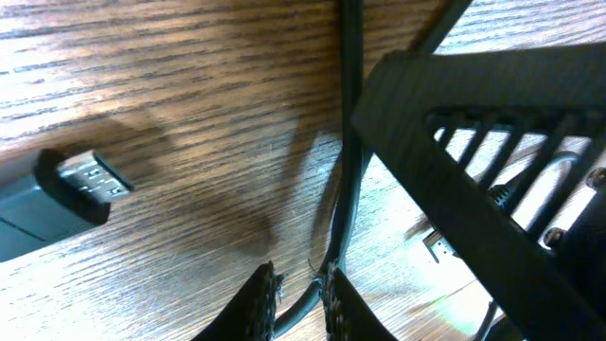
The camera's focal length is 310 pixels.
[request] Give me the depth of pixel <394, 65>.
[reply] approximately 6.5 centimetres
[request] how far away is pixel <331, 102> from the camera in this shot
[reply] approximately 8.6 centimetres
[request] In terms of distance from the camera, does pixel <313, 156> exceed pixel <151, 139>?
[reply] yes
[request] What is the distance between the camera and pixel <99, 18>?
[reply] approximately 5.3 centimetres
